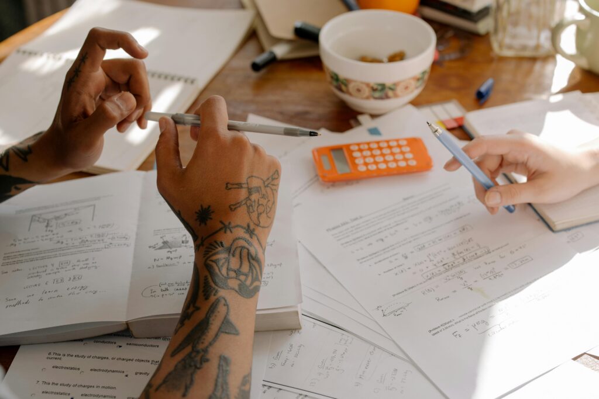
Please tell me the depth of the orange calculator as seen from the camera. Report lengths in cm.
~86cm
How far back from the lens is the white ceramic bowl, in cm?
~95cm
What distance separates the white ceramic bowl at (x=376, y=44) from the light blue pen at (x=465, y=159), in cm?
~24cm
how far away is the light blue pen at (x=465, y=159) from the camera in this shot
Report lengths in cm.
~78cm
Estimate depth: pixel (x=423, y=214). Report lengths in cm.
~81cm
